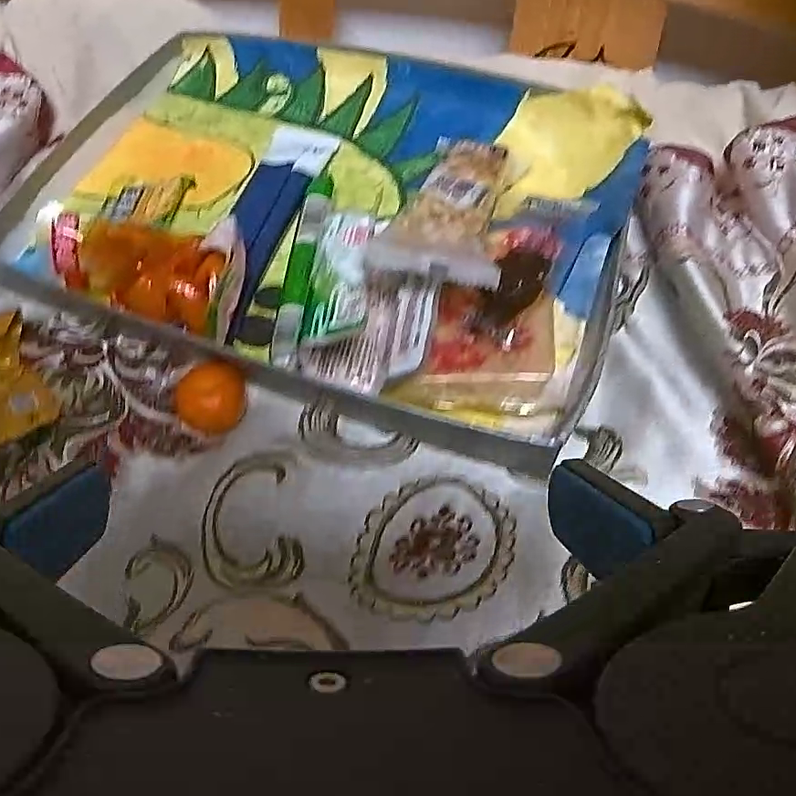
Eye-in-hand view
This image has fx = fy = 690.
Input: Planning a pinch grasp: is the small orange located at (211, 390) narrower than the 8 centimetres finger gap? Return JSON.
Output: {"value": true}
